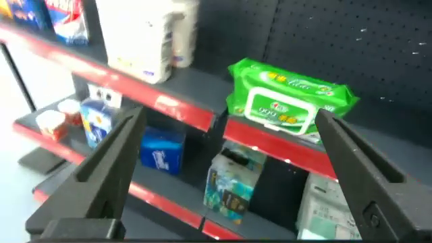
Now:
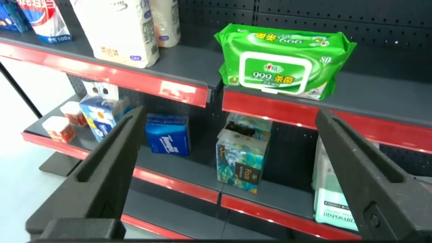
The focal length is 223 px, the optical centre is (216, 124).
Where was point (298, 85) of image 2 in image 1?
[300, 126]
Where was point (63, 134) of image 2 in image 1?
[54, 132]
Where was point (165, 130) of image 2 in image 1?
[160, 145]
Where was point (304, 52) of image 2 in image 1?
[310, 98]
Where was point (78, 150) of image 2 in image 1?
[67, 150]
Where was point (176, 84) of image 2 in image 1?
[182, 104]
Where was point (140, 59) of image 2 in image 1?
[152, 75]
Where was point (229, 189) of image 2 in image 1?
[213, 215]
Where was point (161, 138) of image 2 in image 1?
[154, 153]
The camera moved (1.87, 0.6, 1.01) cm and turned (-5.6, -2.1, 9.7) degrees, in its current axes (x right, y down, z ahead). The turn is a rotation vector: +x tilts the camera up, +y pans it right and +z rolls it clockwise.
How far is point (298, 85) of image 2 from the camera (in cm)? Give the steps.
Match in image 1: (300, 126)
Lens distortion: small
Without the rotation = (300, 126) rotated by (5.6, 2.1, -9.7) degrees = (307, 89)
Disparity in x = 307 - 298 = 9 px, too small to triangulate
Depth by eye ~ 37.5 cm
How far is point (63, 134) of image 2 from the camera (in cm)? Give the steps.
Match in image 1: (54, 132)
Lens distortion: small
Without the rotation = (54, 132) rotated by (5.6, 2.1, -9.7) degrees = (69, 136)
Disparity in x = 69 - 63 = 6 px, too small to triangulate
Depth by eye ~ 89.7 cm
